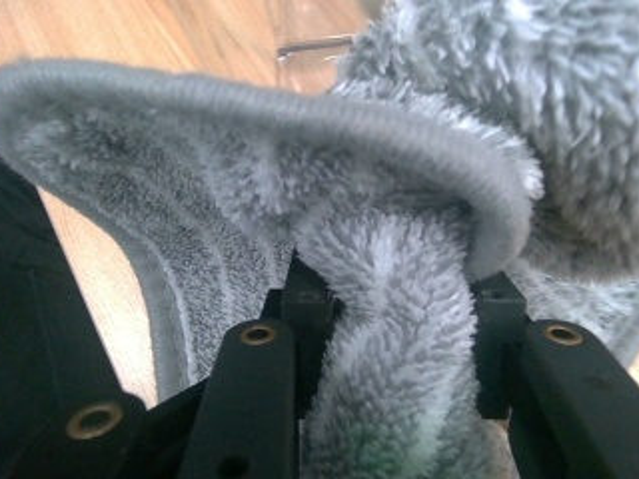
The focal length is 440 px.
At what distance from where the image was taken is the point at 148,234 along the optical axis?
133mm

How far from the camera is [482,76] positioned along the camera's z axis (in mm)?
75

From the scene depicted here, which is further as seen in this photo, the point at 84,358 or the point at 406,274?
the point at 84,358

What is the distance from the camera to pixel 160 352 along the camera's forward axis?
158 millimetres

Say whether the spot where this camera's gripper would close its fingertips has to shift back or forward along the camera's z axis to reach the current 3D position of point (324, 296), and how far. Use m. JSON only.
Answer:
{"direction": "back", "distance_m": 0.032}

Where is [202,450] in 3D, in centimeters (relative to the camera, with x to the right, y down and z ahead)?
(-1.4, 2.5, 5.1)

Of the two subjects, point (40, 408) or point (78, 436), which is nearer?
point (78, 436)

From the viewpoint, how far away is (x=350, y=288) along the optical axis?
0.08m

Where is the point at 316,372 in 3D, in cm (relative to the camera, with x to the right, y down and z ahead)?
(0.0, 2.4, 7.9)

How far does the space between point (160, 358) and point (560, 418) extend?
0.14m

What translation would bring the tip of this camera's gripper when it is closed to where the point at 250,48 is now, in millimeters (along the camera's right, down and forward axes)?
(-48, -97, 96)

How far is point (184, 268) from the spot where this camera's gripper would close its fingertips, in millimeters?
65

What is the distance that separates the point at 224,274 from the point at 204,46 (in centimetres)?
13.2

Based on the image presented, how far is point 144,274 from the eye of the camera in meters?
0.15

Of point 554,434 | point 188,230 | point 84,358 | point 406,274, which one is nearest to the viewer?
point 554,434

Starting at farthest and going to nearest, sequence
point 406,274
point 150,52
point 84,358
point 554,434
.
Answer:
point 84,358, point 150,52, point 406,274, point 554,434

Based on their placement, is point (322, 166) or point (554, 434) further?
point (322, 166)

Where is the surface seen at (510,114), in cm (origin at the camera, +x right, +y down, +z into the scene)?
(3.4, -2.2, 7.5)

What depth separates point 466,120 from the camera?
3.01 inches

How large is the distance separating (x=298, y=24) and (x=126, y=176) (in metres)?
0.14

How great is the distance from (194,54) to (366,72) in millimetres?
155

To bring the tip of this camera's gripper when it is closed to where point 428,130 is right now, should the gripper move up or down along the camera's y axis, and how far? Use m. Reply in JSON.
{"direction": "up", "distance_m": 0.025}

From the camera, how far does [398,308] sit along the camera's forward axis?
0.08m

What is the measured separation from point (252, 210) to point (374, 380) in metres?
0.05

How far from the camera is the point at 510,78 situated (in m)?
0.07

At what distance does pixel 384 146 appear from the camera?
0.07 metres
